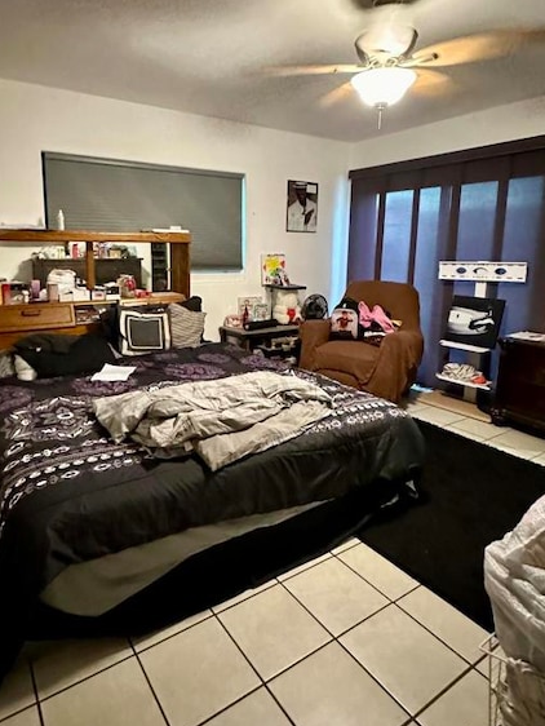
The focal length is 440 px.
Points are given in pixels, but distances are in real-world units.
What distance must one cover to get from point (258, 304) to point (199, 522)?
9.82 ft

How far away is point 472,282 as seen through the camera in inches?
158

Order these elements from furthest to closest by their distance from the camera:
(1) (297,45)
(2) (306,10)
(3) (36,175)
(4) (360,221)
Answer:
(4) (360,221), (3) (36,175), (1) (297,45), (2) (306,10)

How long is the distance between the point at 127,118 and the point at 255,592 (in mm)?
3321

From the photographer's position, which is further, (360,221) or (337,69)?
(360,221)

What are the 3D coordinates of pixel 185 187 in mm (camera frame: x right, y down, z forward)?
(-767, -1537, 3618)

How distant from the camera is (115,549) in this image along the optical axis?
1431 millimetres

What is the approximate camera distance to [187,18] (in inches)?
79.1

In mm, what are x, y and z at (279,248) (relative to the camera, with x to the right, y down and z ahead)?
(51, -1191, 4408)

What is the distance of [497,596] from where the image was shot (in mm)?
1236

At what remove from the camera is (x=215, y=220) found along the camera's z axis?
12.7 ft

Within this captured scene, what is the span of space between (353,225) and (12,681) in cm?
456

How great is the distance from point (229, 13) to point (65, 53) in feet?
3.52

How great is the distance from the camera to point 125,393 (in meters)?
2.28

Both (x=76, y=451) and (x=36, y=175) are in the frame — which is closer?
(x=76, y=451)

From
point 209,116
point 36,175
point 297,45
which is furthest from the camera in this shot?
point 209,116

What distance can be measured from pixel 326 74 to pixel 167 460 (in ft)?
8.67

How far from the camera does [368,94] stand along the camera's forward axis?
217 cm

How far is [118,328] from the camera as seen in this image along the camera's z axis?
10.1 feet

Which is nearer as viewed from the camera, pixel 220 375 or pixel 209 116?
pixel 220 375

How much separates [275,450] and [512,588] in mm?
859

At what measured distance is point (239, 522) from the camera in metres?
1.75

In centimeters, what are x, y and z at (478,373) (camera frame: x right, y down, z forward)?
(171, 5, 397)
